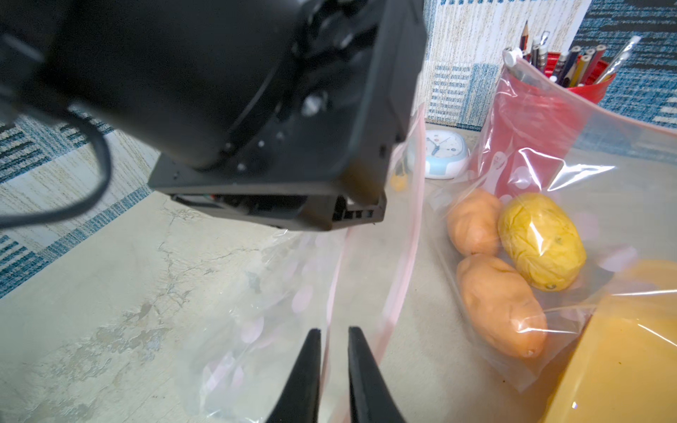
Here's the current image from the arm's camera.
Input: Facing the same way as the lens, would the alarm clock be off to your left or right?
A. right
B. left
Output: A
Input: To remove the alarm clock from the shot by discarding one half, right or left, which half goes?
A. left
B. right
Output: B
